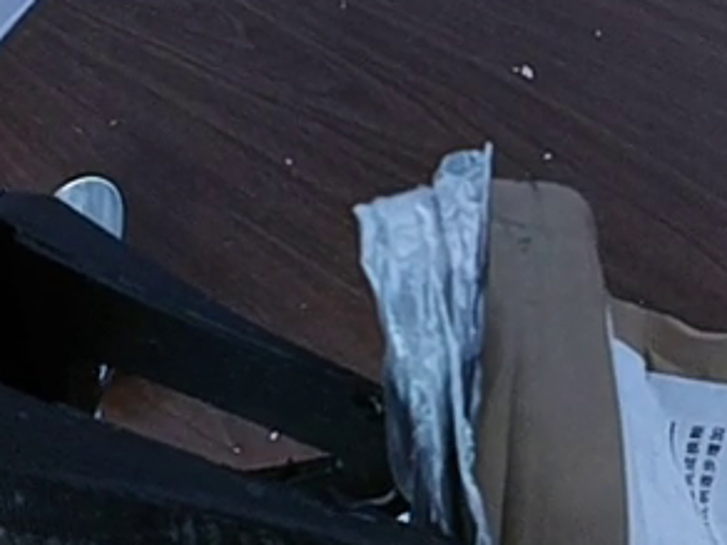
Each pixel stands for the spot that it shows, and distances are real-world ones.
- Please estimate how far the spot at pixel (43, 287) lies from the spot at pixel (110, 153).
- 41.3 centimeters.
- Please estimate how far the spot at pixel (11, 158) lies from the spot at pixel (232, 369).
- 47.6 centimeters.
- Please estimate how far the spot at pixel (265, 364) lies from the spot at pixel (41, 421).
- 4.5 centimeters.
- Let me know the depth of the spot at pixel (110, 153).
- 51.5 centimeters.
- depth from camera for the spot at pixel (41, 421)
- 8.5 centimeters.
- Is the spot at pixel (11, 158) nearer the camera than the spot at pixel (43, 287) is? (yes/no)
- No.
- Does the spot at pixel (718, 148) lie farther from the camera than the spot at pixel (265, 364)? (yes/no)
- Yes.
